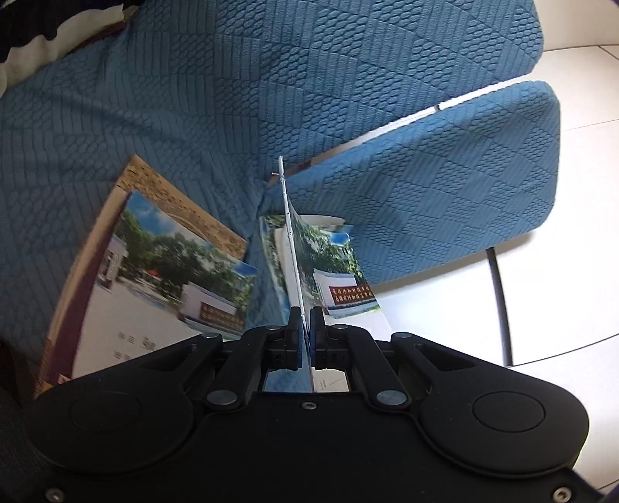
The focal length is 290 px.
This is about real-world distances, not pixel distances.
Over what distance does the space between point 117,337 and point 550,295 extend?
79.0 centimetres

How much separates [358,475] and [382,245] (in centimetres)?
57.4

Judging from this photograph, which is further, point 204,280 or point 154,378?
point 204,280

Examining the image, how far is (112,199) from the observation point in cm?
21.9

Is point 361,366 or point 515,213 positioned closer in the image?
point 361,366

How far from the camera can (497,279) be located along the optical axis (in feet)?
1.989

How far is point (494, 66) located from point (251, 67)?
0.340 m

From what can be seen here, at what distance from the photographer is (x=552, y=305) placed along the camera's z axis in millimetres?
491

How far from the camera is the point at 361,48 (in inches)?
12.07

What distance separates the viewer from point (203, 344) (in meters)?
0.085

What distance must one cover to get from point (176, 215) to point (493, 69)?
45.8 centimetres

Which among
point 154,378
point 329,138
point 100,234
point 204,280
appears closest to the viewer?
point 154,378

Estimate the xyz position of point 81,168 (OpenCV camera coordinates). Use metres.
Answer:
(-0.217, -0.071, 0.206)

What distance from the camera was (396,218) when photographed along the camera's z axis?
1.684 ft

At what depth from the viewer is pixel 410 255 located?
23.36 inches

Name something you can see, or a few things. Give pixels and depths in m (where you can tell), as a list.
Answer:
- thin stapled booklet [290, 240]
- blue quilted sofa [193, 115]: 0.357 m
- larger booklet [154, 279]: 0.223 m

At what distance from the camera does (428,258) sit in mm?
594

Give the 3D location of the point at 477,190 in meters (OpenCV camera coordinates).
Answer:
(0.295, -0.094, 0.444)
